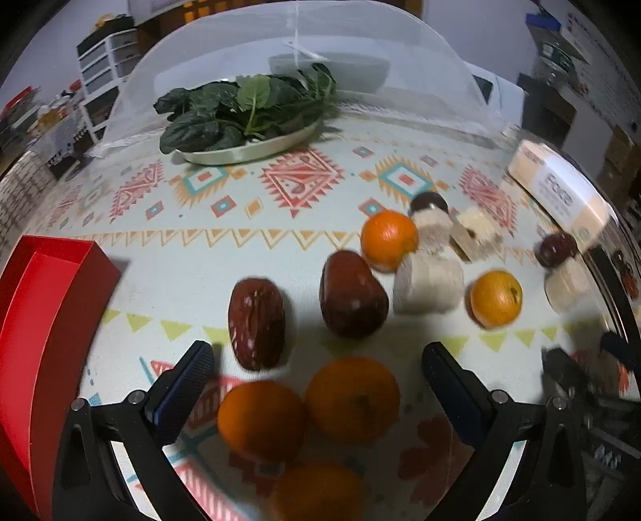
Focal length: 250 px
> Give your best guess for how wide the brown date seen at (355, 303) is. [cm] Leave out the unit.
2.8
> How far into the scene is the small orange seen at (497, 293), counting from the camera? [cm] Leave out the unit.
10.1
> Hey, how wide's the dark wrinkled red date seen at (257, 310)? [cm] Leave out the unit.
2.5
